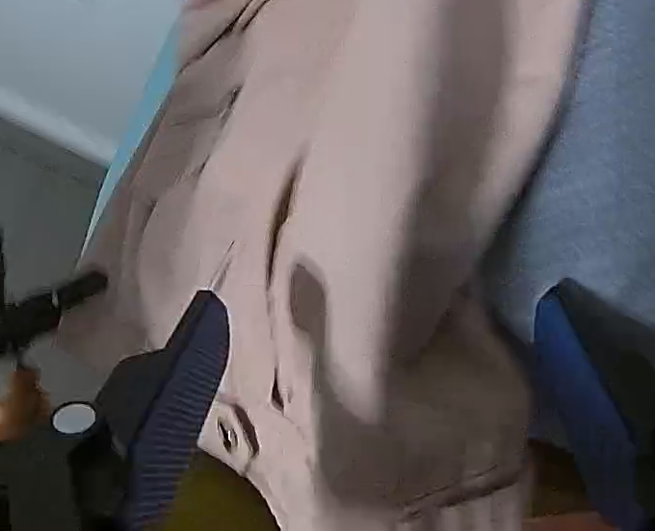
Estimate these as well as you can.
1. What's the camera's distance to pixel (32, 205)? No need to be exact. Answer in a sentence.
Pixel (32, 205) is at a depth of 155cm.
2. Pixel (8, 246) vs pixel (44, 30), which is nearer the lens? Answer in a sentence.
Looking at pixel (8, 246) and pixel (44, 30), what sits nearer the lens is pixel (44, 30).
3. From this vantage point, how far off is pixel (101, 30)? No need to be exact. Answer in a sentence.
The depth of pixel (101, 30) is 106cm.
4. Compute the norm of the vector from pixel (101, 30) to pixel (67, 131). No need to be exact. Tell me briefly.
Straight-line distance, pixel (101, 30) to pixel (67, 131): 61cm.
5. How much depth separates pixel (599, 397) from pixel (67, 131)? No need to be exact. Answer in a sentence.
The offset in depth of pixel (67, 131) relative to pixel (599, 397) is 150cm.
6. How far away from the viewer does pixel (615, 504) sit? No need to be exact. Answer in a sentence.
From where the picture was taken, pixel (615, 504) is about 7cm away.
